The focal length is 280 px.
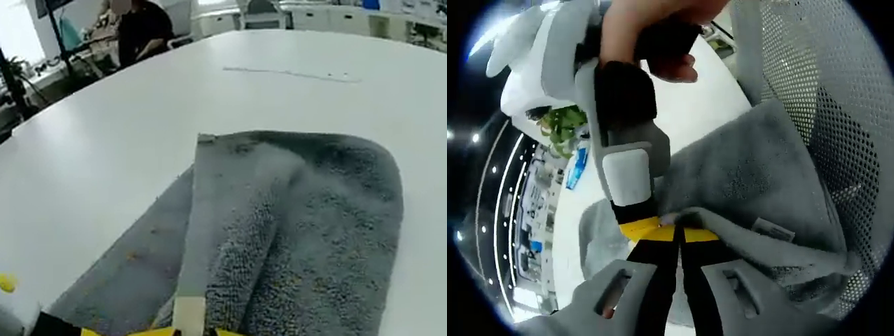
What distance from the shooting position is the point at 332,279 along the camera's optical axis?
0.126 metres

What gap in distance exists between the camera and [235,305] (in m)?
0.113

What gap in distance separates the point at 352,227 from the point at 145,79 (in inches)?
24.92

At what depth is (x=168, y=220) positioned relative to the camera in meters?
0.214

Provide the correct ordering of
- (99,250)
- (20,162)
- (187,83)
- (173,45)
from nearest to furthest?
(99,250) < (20,162) < (187,83) < (173,45)

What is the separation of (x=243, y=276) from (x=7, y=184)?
0.397m

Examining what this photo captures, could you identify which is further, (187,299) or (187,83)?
(187,83)

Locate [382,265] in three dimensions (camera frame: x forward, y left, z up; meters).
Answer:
(0.135, -0.093, -0.053)

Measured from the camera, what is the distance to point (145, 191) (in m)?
0.254

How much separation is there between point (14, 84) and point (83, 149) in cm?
63.8

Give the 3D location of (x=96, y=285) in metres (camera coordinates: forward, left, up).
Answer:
(0.168, 0.088, -0.082)

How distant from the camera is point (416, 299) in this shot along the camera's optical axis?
0.407 ft

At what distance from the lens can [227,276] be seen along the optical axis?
0.401 ft

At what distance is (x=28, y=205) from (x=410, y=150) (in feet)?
1.421

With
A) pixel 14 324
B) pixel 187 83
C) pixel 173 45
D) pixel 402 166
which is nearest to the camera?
pixel 14 324

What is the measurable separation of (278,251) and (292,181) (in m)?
0.052

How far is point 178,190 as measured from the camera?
0.243m

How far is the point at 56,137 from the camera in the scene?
1.467 ft

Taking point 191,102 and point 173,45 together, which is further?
point 173,45

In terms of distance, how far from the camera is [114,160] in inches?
12.53

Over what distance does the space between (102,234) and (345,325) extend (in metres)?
0.192

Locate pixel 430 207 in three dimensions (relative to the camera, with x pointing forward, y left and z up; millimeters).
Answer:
(180, -169, -26)

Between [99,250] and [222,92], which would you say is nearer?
[99,250]
